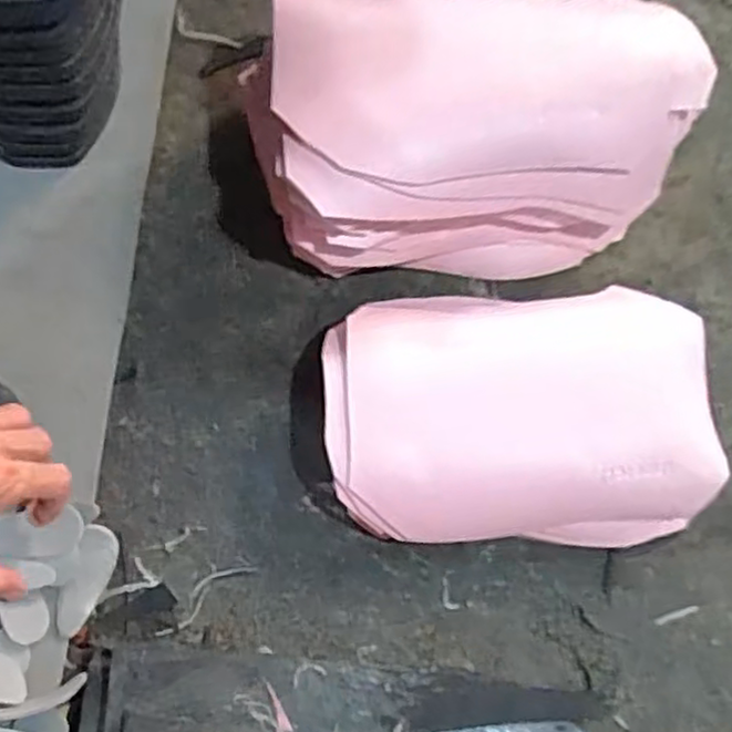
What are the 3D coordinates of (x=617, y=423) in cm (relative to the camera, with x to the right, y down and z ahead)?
(16.3, 4.3, 54.6)

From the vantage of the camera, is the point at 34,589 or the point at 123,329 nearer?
the point at 34,589

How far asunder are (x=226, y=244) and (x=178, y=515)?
8.65 inches

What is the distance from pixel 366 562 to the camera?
1.722 feet

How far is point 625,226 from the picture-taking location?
2.139 feet

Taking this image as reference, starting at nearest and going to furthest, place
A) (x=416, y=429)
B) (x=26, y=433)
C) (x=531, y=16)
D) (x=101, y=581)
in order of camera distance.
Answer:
(x=26, y=433)
(x=101, y=581)
(x=416, y=429)
(x=531, y=16)

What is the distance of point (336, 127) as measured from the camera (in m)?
0.560

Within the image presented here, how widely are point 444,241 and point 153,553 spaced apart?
31.6 cm

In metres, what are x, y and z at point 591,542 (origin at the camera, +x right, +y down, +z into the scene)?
(0.153, 0.126, 0.550)

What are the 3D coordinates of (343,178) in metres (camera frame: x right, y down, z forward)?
(-0.020, -0.124, 0.545)

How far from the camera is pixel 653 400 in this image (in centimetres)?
55.2

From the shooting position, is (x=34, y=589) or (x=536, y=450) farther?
(x=536, y=450)

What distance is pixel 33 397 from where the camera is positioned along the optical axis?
0.518 metres

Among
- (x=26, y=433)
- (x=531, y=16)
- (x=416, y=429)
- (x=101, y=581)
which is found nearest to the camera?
(x=26, y=433)

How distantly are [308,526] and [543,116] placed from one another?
32.5 cm

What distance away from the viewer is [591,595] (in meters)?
0.542

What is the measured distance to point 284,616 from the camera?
1.641ft

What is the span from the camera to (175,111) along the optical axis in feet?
2.108

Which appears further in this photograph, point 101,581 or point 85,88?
point 85,88

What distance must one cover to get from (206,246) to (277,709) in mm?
353

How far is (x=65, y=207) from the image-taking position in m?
0.581

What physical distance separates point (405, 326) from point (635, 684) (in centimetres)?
28.8

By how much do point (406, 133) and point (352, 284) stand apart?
112mm
